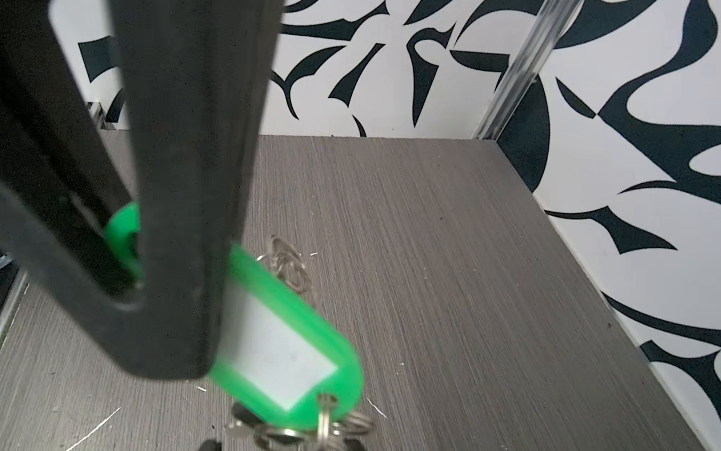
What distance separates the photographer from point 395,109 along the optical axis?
2.370ft

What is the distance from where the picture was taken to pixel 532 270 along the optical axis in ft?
1.78

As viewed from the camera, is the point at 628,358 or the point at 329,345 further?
the point at 628,358

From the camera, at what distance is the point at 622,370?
0.47 m

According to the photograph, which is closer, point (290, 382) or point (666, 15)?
point (290, 382)

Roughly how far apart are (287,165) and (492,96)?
16.79 inches

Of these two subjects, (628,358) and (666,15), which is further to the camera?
(666,15)

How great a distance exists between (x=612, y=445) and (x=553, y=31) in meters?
0.56

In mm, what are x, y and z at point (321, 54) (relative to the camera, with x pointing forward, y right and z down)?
(612, -72, -264)

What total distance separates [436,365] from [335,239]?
0.619ft

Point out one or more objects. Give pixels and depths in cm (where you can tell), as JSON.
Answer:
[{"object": "silver rings", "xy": [312, 440]}, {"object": "keys", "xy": [293, 365], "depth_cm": 5.8}]

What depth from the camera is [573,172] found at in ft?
2.08

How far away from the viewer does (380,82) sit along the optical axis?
678 mm

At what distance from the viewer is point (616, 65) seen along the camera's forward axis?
589 millimetres

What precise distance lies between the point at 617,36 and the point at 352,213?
418 mm

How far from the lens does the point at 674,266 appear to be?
0.51 m

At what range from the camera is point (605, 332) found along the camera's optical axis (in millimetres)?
503

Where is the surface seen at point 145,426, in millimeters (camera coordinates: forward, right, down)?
(281, -193, 171)
